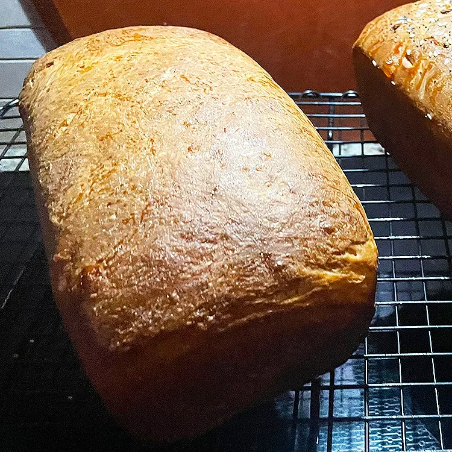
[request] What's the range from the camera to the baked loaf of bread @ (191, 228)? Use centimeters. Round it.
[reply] 39 cm.
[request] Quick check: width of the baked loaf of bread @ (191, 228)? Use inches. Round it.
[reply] 6 in.
